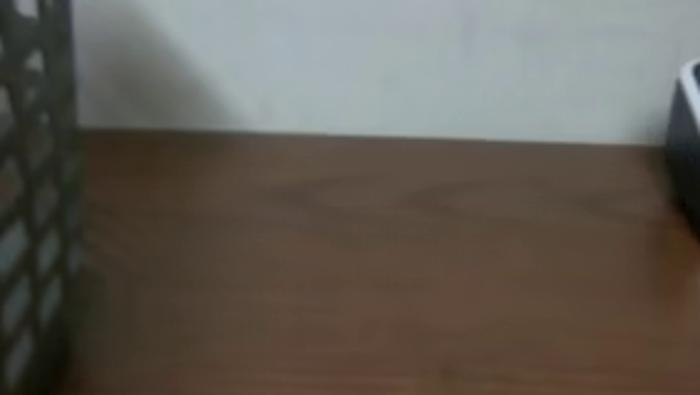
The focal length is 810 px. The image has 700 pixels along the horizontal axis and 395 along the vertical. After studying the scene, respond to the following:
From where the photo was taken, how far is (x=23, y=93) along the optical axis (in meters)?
0.296

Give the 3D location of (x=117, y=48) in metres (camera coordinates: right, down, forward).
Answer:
(-0.155, -0.101, 0.600)

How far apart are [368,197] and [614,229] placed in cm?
16.2

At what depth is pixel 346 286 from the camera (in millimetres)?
448

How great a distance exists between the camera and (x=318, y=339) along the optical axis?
405 millimetres

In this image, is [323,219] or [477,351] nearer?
[477,351]

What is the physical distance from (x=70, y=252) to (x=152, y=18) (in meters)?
0.263

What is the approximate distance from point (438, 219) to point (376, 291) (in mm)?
91

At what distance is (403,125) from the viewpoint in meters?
0.619

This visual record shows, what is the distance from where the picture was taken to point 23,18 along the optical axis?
29.3 centimetres

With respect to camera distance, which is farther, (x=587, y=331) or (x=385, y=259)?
(x=385, y=259)

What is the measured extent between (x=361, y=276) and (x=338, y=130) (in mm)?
193

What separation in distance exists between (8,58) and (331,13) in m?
0.329

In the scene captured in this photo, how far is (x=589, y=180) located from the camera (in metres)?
0.568

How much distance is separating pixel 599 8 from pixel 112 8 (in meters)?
0.337

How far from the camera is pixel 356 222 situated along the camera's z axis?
1.674 ft

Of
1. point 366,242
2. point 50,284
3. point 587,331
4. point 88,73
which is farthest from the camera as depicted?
point 88,73

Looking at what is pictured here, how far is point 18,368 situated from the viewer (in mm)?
312

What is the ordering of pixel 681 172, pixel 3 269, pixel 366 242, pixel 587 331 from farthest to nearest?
pixel 681 172, pixel 366 242, pixel 587 331, pixel 3 269

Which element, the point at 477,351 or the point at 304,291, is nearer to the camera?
the point at 477,351

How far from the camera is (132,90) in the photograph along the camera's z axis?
615 millimetres

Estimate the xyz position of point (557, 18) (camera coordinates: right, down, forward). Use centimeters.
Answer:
(15.1, -12.9, 57.8)

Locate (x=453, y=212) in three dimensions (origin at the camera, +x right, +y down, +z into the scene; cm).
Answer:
(6.8, 1.0, 52.1)
